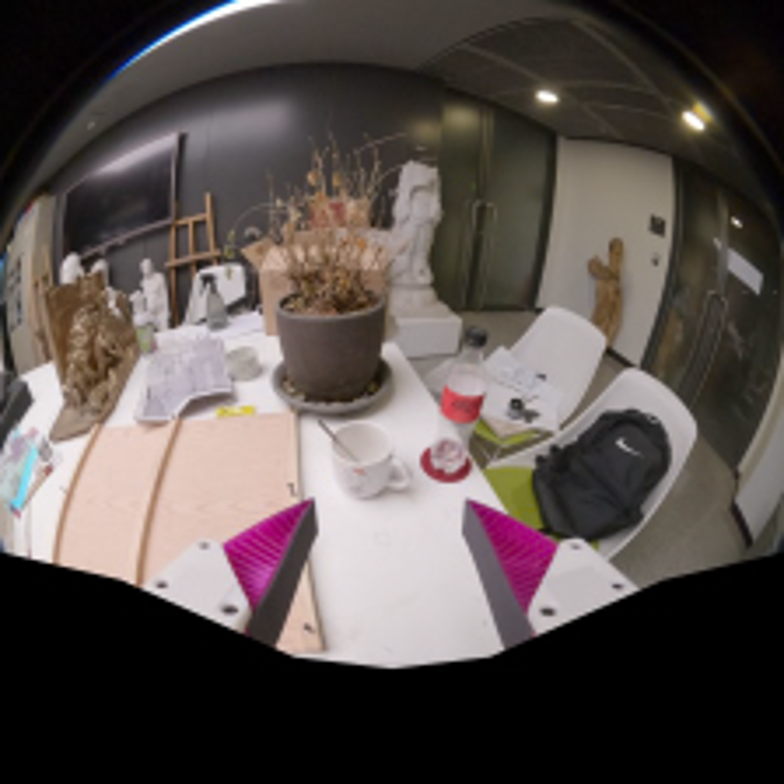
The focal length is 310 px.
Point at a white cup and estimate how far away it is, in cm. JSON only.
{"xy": [372, 470], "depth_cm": 39.8}
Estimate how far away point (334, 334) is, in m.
0.516
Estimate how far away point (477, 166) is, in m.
2.450
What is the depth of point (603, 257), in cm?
254.1
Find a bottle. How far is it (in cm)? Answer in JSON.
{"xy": [463, 393], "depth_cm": 39.1}
